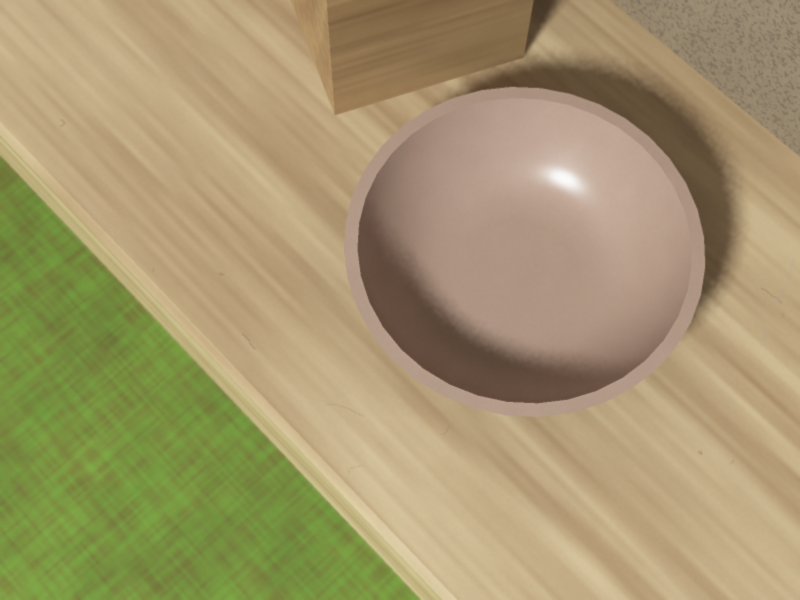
estimated 3D distance, the bowl at (x=524, y=251) to the spot at (x=569, y=292) ... 0.015 meters
distance from camera to the bowl at (x=524, y=251) ... 0.324 meters
point-to-point distance the spot at (x=655, y=300)–the spot at (x=430, y=370) ... 0.055 meters
sensor-to-spot at (x=175, y=546) distance ... 0.958 meters
the spot at (x=569, y=292) depth from viewpoint ... 0.320 meters
the spot at (x=655, y=300) z distance from camera ... 0.310 meters
